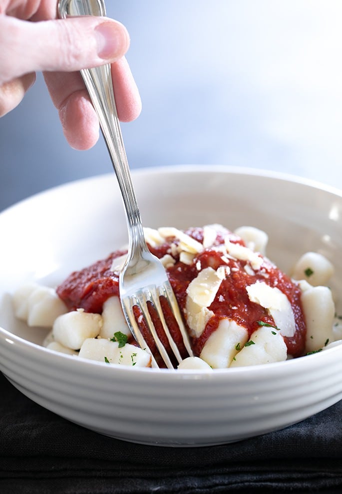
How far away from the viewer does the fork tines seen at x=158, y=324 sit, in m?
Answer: 0.421
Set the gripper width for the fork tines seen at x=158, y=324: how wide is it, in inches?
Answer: 1.0
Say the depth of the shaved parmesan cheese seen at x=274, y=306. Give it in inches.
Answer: 16.6
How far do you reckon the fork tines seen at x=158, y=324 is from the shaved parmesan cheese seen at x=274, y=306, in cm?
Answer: 5.7
